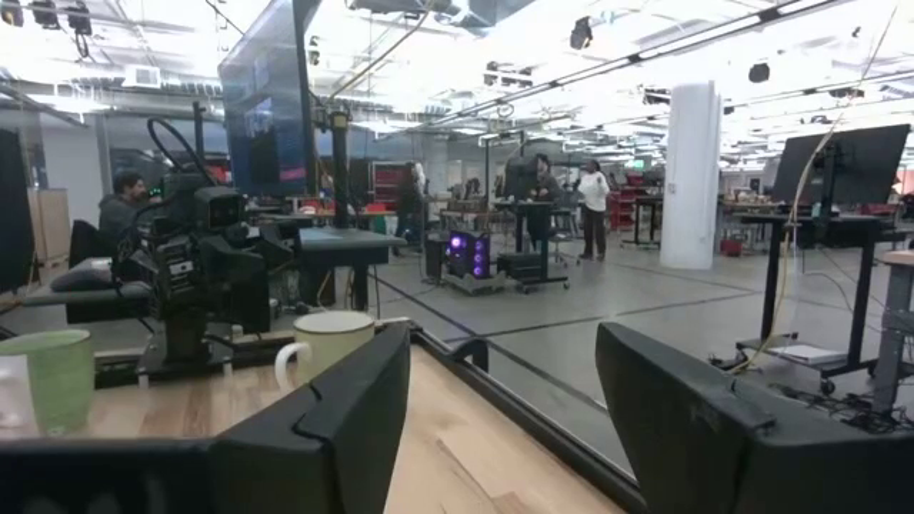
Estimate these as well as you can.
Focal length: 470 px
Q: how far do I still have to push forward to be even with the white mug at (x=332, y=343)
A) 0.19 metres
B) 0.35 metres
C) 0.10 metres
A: B
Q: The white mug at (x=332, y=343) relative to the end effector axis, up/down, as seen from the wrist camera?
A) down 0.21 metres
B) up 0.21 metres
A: A
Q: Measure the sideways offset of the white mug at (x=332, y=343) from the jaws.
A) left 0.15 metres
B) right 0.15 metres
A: A
